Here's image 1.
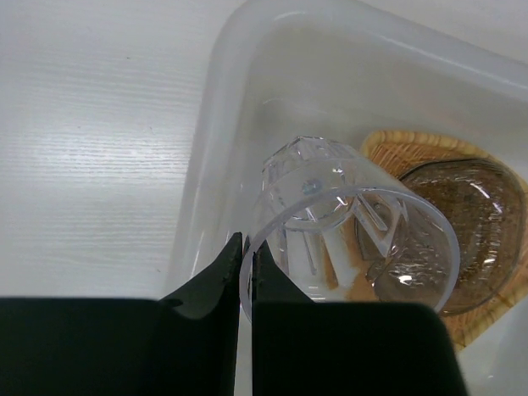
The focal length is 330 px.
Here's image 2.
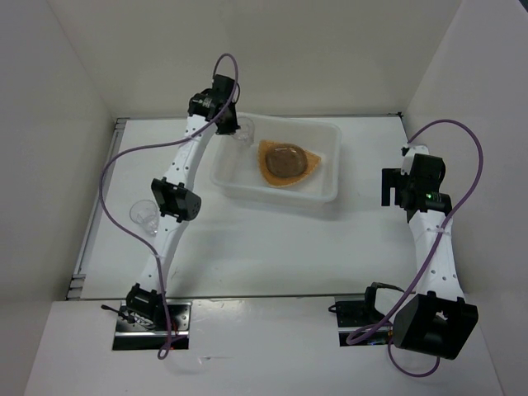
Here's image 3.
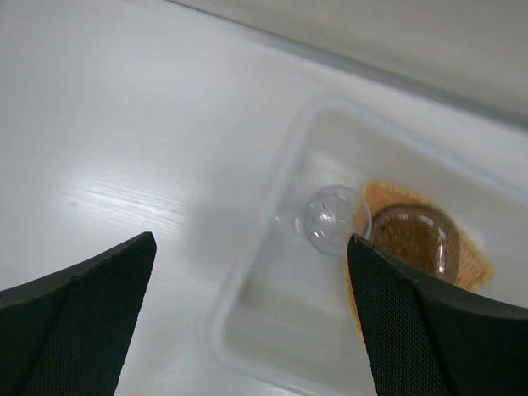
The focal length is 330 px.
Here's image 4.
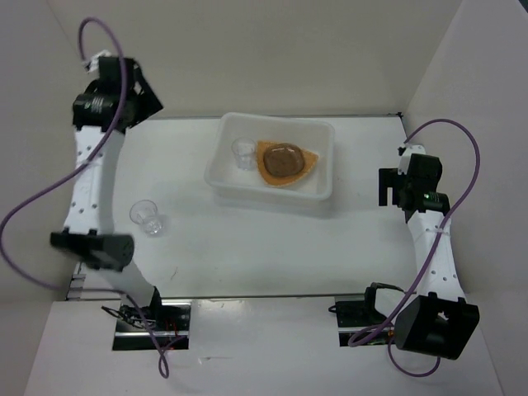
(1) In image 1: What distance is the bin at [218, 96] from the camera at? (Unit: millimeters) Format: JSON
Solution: {"estimate_mm": 276}
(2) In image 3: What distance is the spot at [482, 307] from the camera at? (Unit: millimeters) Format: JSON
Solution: {"estimate_mm": 70}
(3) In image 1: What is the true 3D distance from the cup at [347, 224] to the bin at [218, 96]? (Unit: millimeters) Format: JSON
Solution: {"estimate_mm": 146}
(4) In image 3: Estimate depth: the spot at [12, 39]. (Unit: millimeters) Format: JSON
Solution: {"estimate_mm": 430}
